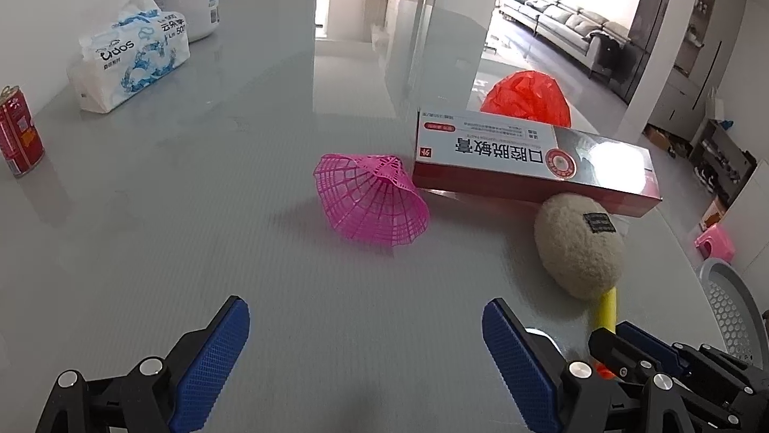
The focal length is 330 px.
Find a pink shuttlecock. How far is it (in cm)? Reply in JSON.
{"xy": [370, 200], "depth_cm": 21.0}
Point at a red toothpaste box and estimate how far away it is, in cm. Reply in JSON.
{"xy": [468, 152], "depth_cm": 20.9}
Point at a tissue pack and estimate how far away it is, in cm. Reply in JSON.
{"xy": [136, 50], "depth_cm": 28.1}
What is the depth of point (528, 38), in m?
4.242
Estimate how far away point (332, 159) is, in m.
0.186
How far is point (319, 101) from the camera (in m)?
0.323
